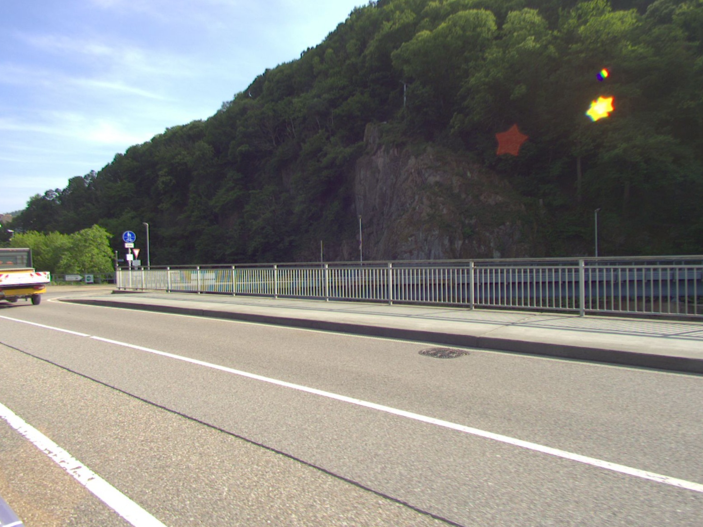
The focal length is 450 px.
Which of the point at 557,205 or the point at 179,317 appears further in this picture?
the point at 557,205

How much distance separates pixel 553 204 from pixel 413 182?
2258cm

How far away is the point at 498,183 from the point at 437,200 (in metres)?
9.74

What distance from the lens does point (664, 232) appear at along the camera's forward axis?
195ft

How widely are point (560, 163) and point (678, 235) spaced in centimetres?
1672

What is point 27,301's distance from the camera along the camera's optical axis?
17.4 metres

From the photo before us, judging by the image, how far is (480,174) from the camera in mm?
70280

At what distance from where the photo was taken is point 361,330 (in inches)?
368

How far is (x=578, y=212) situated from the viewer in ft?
204

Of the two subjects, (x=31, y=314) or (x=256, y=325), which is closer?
(x=256, y=325)

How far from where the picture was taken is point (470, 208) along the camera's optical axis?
67.7 metres

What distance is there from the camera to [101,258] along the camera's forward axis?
2079 inches

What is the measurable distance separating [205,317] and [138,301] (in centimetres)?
565

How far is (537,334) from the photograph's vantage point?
7.68m

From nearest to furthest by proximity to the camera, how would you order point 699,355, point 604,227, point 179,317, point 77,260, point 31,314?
1. point 699,355
2. point 179,317
3. point 31,314
4. point 77,260
5. point 604,227

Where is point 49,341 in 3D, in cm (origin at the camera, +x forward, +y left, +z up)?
(907, 625, -158)

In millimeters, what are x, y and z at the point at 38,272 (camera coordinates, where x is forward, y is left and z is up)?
(17903, 12816, -381)

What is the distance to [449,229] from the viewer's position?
6557 centimetres

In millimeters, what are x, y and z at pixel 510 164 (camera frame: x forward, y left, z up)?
(68344, -23842, 14361)

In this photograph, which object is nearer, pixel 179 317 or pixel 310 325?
pixel 310 325

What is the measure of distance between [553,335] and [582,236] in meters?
62.3

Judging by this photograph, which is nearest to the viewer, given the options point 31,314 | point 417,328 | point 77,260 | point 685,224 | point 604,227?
point 417,328

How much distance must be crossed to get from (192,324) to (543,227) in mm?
61737
